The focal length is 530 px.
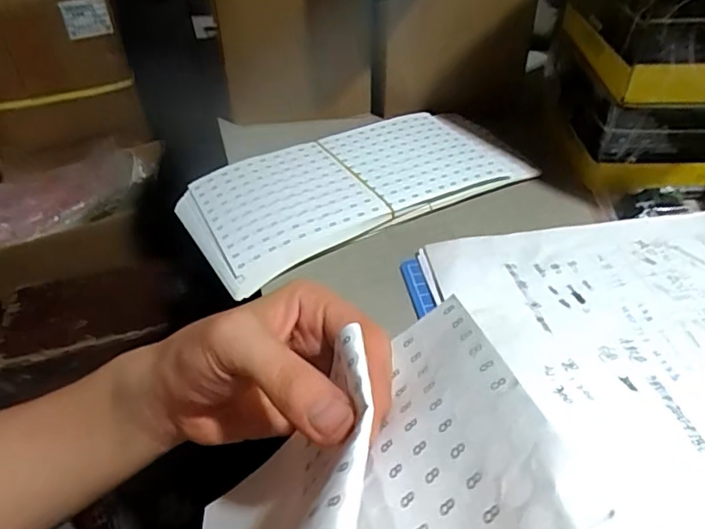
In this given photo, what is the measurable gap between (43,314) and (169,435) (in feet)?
2.016

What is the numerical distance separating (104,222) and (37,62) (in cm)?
59.3

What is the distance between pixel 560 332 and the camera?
31.5 cm

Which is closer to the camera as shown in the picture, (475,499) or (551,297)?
(475,499)

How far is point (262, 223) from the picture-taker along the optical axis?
394mm

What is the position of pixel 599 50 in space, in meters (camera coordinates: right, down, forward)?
(0.182, -0.158, 0.393)

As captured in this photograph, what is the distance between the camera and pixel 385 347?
0.230m

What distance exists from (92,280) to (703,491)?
0.826 meters

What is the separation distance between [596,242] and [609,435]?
151mm

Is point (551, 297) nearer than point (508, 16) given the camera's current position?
Yes

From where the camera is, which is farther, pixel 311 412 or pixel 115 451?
pixel 115 451

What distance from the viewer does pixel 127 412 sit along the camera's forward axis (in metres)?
0.270

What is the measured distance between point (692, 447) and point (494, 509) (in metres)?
0.168

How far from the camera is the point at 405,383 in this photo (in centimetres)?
21.8

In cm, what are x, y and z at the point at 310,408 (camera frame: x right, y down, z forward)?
(-1.6, 5.5, 20.3)

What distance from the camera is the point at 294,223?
1.284ft

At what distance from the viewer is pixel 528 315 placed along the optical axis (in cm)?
32.4

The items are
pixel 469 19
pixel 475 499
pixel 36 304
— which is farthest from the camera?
pixel 36 304

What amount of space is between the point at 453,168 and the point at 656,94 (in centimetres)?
14.6

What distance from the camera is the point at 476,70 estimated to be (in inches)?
20.17

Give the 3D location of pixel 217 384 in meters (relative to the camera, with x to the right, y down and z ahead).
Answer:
(-0.059, 0.052, 0.232)

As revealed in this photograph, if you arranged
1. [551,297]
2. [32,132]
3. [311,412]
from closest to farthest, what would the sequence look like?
1. [311,412]
2. [551,297]
3. [32,132]

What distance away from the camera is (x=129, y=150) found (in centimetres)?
109.2
